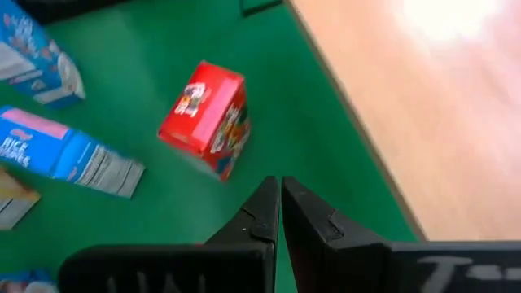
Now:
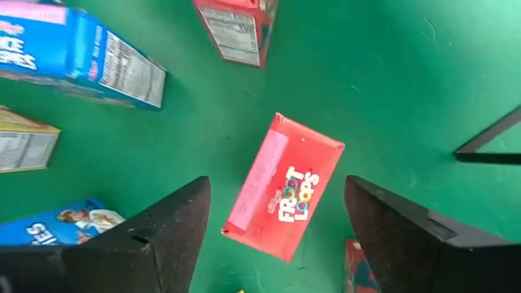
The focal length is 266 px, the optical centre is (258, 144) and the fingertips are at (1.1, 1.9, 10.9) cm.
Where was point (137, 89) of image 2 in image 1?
[110, 185]
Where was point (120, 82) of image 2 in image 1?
[93, 181]
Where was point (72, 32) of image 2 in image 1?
[65, 146]
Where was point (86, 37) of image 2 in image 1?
[75, 150]
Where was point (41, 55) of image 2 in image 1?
[35, 159]
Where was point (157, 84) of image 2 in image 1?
[132, 179]
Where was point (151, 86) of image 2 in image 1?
[125, 181]
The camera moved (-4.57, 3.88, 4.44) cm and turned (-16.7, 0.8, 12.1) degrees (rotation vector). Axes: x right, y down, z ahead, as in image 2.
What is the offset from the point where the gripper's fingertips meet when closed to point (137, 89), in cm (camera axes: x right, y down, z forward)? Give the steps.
Match in image 1: (110, 185)
Lens distortion: small
Corrected for the turn = (110, 185) rotated by (16.7, -0.8, -12.1) degrees = (112, 138)
Disparity in y = 138 - 89 = 49 px
Pixels from centre = 138 - 144 = -6 px
Depth = (focal length * move down - pixels from centre * move ahead) / disparity = (266 * 3.88 - (-6) * 4.44) / 49 = (1032.08 - (-26.64)) / 49 = 1058.72 / 49 = 21.6 cm
Right of the camera = (x - centre x) * depth / focal length = (137 - 258) * 21.6 / 266 = -9.8 cm
Down from the camera = (y - centre y) * depth / focal length = (89 - 144) * 21.6 / 266 = -4.5 cm
From the fingertips = (right, down, depth) - fingertips = (-9.8, -4.5, 21.6) - (1.1, 1.9, 10.9) = (-10.9, -6.4, 10.7) cm
Would closing now pinch that exact spot? no
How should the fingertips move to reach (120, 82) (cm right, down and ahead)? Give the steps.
Match in image 1: (93, 181)
Lens distortion: small
Corrected for the turn = (93, 181) rotated by (16.7, -0.8, -12.1) degrees = (94, 138)
Disparity in y = 138 - 82 = 56 px
Pixels from centre = 138 - 144 = -6 px
Depth = (focal length * move down - pixels from centre * move ahead) / disparity = (266 * 3.88 - (-6) * 4.44) / 56 = (1032.08 - (-26.64)) / 56 = 1058.72 / 56 = 18.9 cm
Right of the camera: about -10.0 cm
Down from the camera: about -4.5 cm
From the fingertips = (right, down, depth) - fingertips = (-10.0, -4.5, 18.9) - (1.1, 1.9, 10.9) = (-11.1, -6.4, 8.0) cm
Would closing now pinch that exact spot? no
